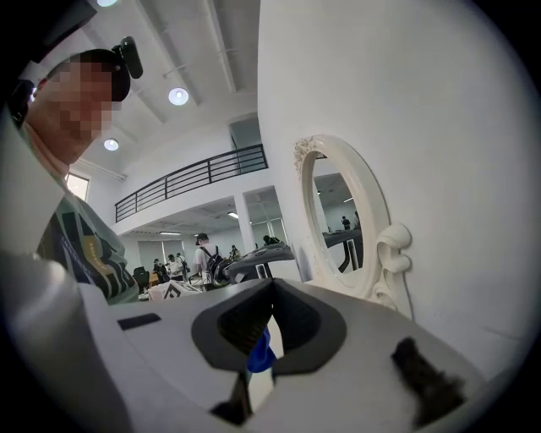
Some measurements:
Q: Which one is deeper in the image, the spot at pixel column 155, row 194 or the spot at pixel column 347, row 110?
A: the spot at pixel column 155, row 194
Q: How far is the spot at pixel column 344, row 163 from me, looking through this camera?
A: 0.266 m
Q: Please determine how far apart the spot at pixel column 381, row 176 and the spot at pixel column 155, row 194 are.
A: 4.785 m
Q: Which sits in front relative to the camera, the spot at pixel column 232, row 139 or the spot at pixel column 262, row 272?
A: the spot at pixel column 262, row 272
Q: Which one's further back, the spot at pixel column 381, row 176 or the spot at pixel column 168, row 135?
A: the spot at pixel column 168, row 135
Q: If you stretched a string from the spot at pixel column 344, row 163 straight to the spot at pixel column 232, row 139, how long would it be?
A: 3.864 m
